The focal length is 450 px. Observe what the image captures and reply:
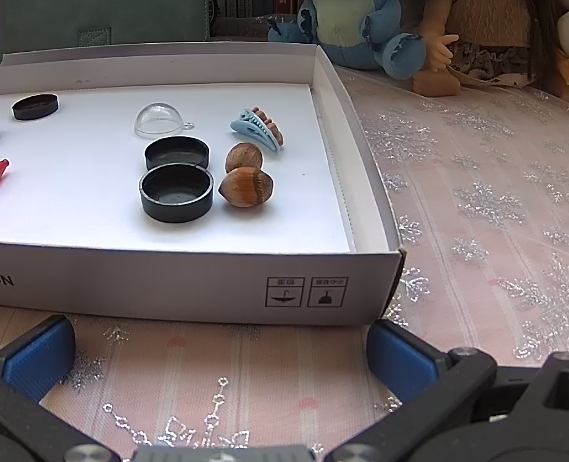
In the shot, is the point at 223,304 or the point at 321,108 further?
the point at 321,108

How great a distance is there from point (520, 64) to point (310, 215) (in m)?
0.31

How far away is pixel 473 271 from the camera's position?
7.55 inches

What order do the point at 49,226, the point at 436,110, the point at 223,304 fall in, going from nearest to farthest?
the point at 223,304 < the point at 49,226 < the point at 436,110

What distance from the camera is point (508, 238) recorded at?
0.696 ft

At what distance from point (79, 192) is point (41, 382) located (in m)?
0.13

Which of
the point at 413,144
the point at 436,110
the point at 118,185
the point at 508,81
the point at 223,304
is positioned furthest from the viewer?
the point at 508,81

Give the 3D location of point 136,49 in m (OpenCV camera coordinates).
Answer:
(-0.106, -0.134, 0.307)

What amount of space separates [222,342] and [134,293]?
34 millimetres

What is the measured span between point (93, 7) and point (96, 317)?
33.6cm

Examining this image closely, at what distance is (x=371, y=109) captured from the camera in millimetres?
315

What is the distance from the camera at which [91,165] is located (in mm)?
232

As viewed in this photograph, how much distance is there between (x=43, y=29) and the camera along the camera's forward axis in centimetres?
36.0

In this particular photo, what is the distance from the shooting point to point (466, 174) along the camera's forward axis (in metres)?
0.26

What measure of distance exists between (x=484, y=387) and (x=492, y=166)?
21.8cm

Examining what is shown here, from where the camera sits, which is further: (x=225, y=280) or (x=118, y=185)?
(x=118, y=185)

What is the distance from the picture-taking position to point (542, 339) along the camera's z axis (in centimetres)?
16.3

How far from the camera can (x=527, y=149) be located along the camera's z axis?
28.9cm

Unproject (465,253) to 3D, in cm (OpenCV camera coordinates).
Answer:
(8.4, 1.1, 20.1)

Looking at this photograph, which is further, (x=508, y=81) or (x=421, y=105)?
(x=508, y=81)

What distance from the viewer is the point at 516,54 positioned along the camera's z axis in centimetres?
37.7

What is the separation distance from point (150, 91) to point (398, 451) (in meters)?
0.30

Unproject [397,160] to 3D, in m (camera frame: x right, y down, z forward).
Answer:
(0.066, -0.040, 0.260)
